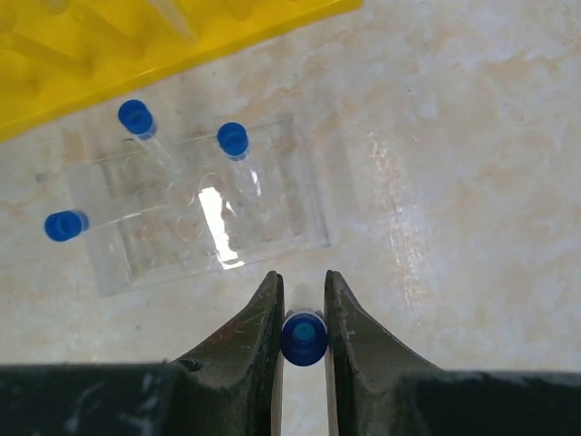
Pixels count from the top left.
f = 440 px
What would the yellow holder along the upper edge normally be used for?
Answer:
It looks like a rack, which is normally used to hold tubes upright.
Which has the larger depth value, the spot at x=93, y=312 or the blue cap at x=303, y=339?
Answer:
The spot at x=93, y=312.
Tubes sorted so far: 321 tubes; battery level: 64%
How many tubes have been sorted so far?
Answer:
321 tubes
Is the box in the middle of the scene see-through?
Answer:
Yes, it's clear.
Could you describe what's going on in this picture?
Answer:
A dark two-fingered gripper is over a pale, marbled surface, with a blue-capped item between its fingertips. Beyond it is a clear box with more blue-capped tubes in and around it. A bright yellow rack-like object fills the upper left corner.
